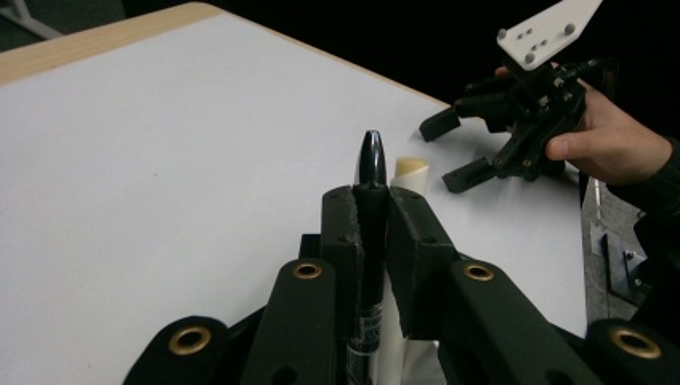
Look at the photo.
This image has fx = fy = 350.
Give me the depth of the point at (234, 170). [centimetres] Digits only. 28.4
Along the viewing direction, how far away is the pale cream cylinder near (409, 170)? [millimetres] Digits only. 98
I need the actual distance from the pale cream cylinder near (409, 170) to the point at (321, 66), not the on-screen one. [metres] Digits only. 0.377
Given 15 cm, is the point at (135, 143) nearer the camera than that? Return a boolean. False
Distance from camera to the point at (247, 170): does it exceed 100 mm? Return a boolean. True
